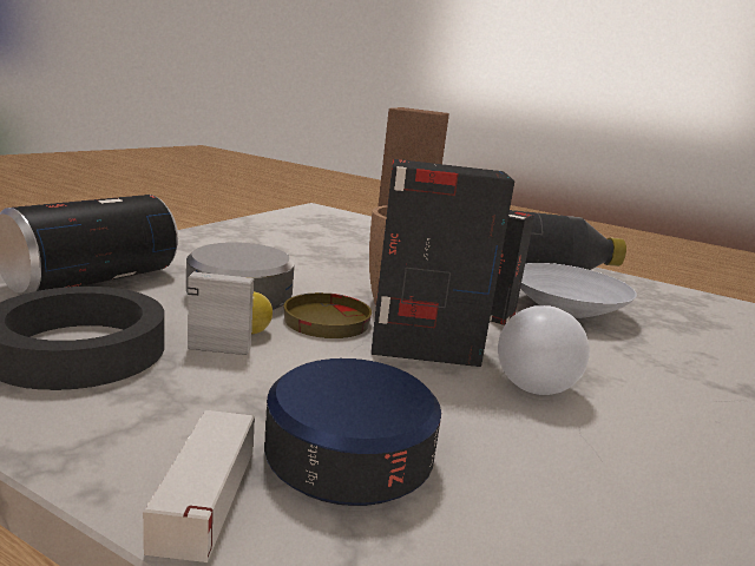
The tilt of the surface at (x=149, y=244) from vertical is 2°.
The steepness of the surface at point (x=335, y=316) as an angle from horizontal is 0°.
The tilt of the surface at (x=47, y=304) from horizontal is 90°.
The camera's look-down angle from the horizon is 18°.
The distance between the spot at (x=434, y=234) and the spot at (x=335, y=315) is 12 cm.
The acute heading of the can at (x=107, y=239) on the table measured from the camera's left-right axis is 54°.
